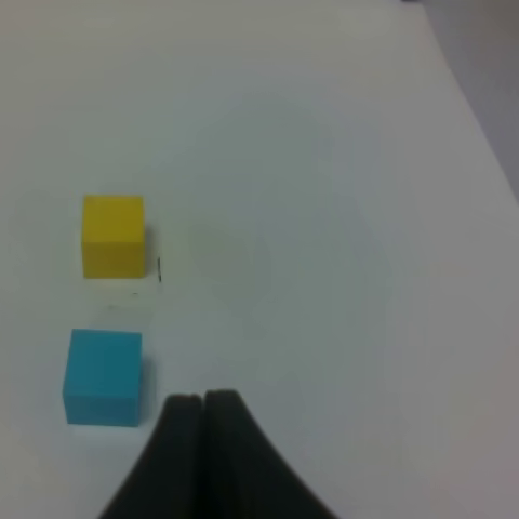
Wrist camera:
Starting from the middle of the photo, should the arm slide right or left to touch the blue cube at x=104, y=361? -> left
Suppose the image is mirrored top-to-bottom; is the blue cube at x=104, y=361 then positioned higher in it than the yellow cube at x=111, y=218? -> yes
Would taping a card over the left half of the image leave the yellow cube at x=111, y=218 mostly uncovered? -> no
